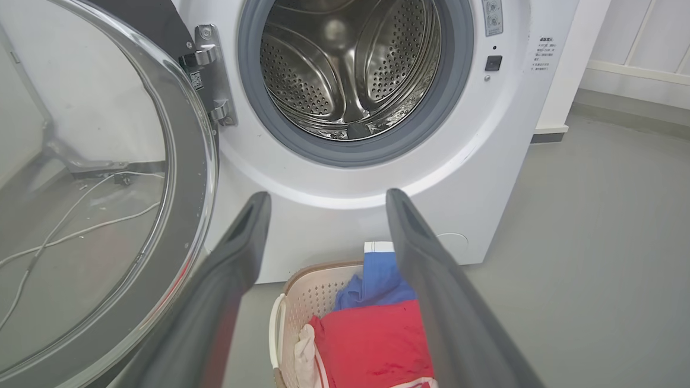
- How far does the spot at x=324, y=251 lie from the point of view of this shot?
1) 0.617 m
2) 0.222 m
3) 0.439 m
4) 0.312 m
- 1) 0.617 m
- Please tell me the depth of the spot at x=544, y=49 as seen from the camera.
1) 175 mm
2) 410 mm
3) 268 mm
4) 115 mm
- 2) 410 mm
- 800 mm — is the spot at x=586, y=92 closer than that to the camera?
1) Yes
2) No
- 2) No
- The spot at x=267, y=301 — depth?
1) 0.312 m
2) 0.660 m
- 2) 0.660 m
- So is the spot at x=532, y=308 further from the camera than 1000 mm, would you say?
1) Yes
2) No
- 2) No
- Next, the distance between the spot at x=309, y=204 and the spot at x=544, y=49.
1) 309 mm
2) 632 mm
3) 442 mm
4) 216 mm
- 3) 442 mm
